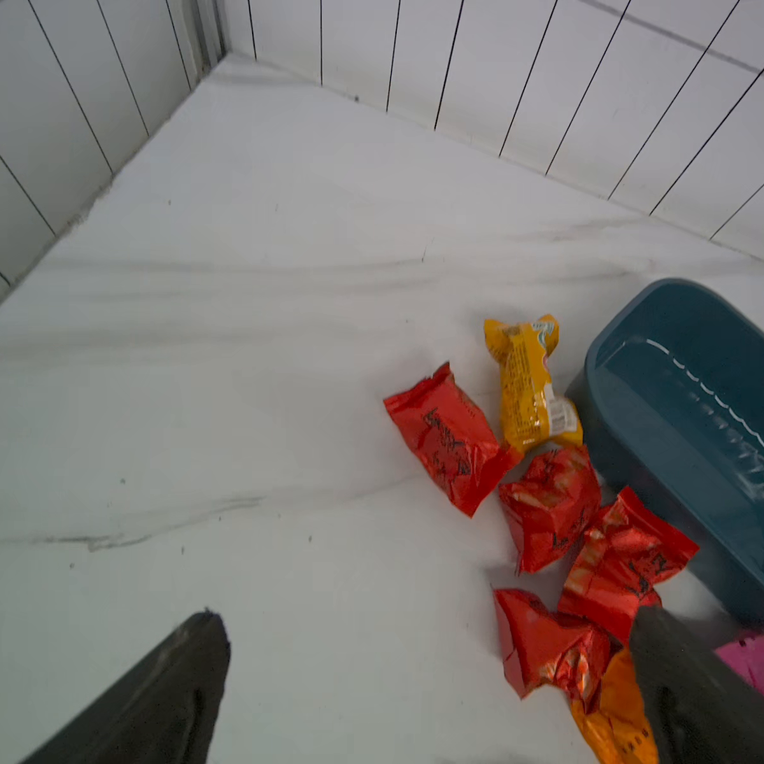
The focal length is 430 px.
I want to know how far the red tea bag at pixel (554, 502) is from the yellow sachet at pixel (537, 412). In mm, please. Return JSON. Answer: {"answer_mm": 56}
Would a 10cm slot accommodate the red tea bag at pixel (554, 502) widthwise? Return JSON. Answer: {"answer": true}
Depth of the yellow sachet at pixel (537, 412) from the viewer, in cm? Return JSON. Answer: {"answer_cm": 28.4}
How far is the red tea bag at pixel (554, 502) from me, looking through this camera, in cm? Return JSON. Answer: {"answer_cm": 25.5}
